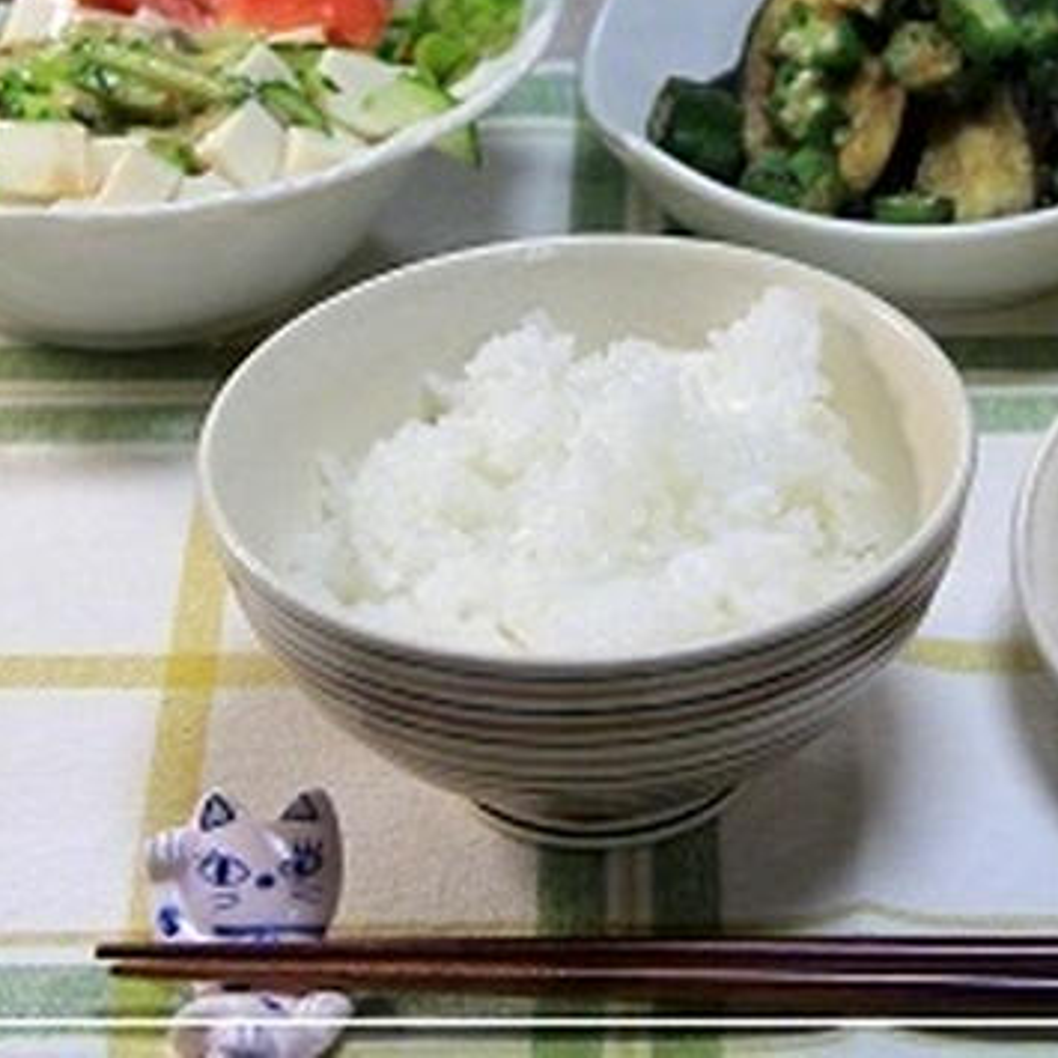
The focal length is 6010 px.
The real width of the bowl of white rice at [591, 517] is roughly 0.122 m.
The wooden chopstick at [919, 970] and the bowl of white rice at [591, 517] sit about 0.094 m from each other.
